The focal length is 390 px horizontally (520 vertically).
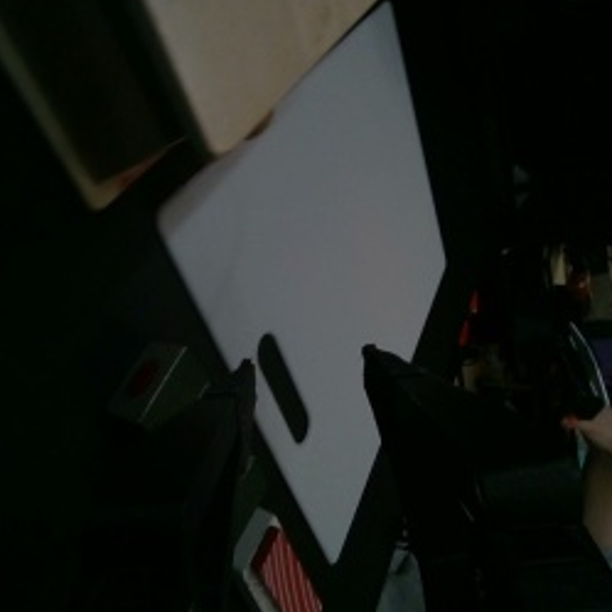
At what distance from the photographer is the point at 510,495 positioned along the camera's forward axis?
0.071m

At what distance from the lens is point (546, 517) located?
72mm

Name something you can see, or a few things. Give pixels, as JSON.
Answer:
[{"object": "white board", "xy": [308, 239]}]

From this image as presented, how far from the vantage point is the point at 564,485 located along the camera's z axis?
7.2cm

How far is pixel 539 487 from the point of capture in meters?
0.072

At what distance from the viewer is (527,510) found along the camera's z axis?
7.2 centimetres
